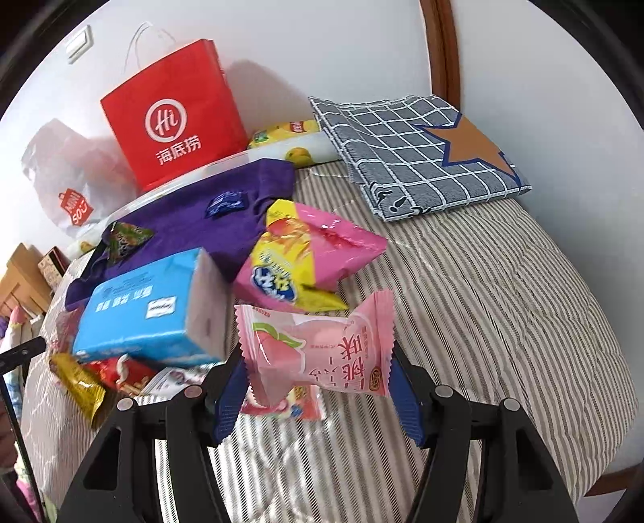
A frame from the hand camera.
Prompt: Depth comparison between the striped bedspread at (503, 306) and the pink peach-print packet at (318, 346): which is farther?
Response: striped bedspread

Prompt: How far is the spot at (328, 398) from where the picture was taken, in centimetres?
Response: 15.0

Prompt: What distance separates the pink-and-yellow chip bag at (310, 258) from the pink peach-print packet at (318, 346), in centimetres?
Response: 7.9

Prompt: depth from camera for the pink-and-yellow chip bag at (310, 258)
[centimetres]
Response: 16.4

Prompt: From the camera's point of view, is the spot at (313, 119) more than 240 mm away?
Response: yes

